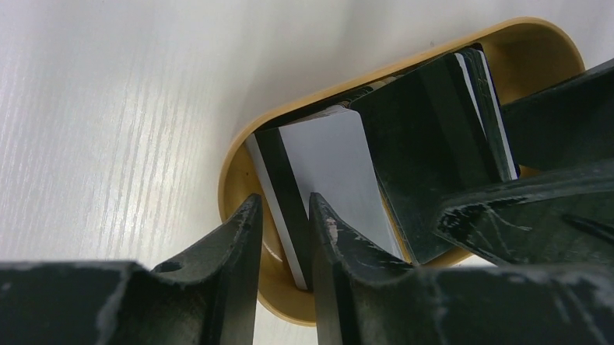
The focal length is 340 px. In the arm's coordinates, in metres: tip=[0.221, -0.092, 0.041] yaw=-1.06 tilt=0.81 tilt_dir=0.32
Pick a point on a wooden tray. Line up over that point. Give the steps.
Wooden tray: pixel (535, 59)
Spot straight below the gripper: (283, 199)
Offset right in the image ≈ 0.137 m
Offset up in the image ≈ 0.069 m
Image right, in the arm's axes = (cos(yaw), sin(yaw)) = (cos(-1.06), sin(-1.06)) = (0.489, -0.872)
Image up, in the arm's axes = (-sin(yaw), cos(yaw)) = (0.872, 0.489)
Move = offset right * image right + offset up * image up = 0.137 * (0.489, -0.872) + 0.069 * (0.872, 0.489) = (0.127, -0.086) m
Target = tip + move = (0.221, -0.092) + (0.127, -0.086) = (0.348, -0.178) m
Length of the move = sqrt(0.127^2 + (-0.086)^2) = 0.153 m
Already lined up (within 0.02 m)? 0.153 >= 0.02, so no
